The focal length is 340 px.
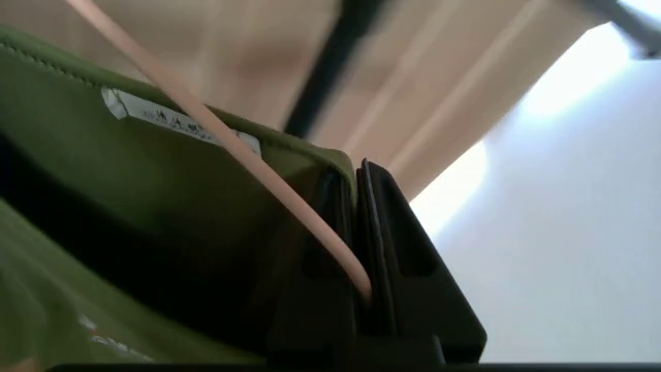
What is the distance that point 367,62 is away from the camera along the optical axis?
0.55 meters

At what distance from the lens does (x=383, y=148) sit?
2.682 ft

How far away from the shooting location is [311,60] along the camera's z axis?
49.0 cm
